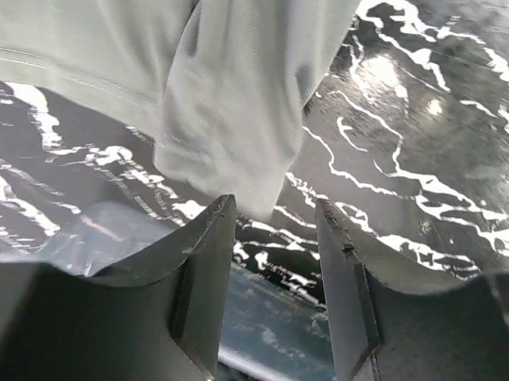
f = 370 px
Operator: whats the distance to the dark grey t-shirt at (250, 51) from the gripper fingers
Robot: 92 millimeters
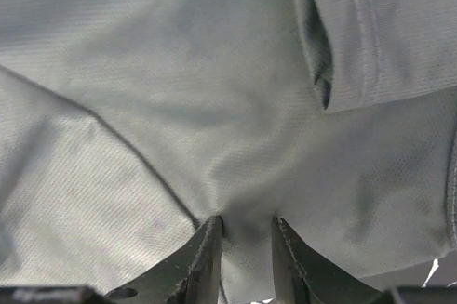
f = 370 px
Operator: whats the distance to the dark grey t-shirt at (135, 90) from the gripper fingers
Robot: 67 millimeters
